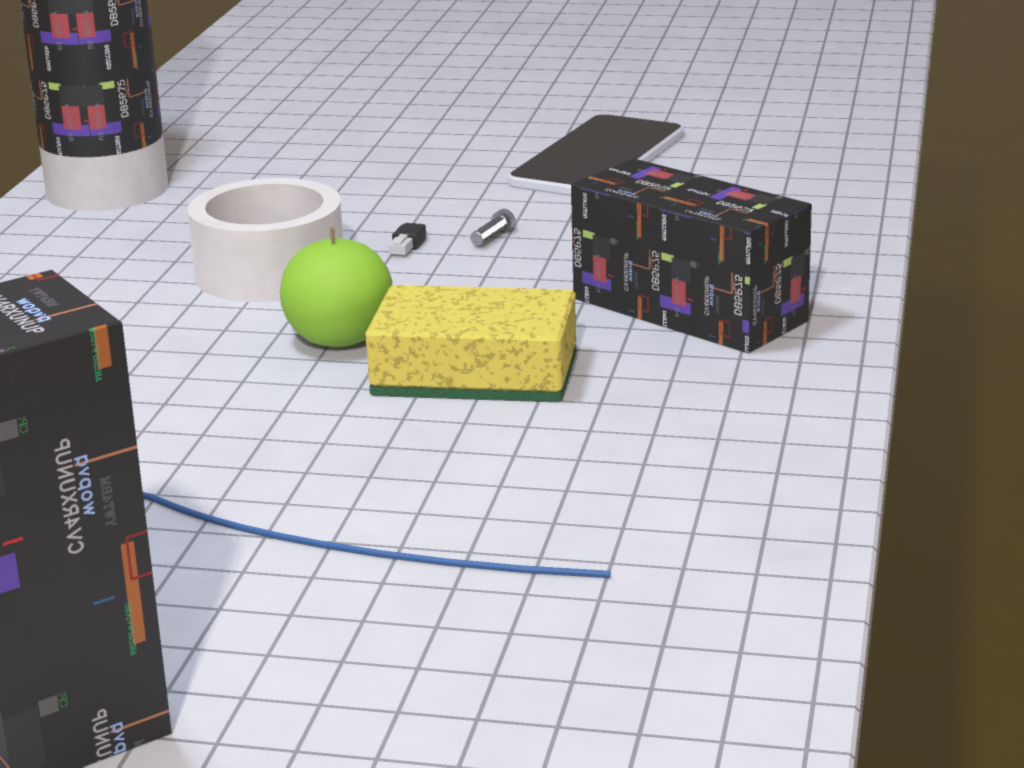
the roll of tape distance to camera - 4ft
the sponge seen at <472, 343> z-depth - 4ft
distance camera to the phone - 5ft
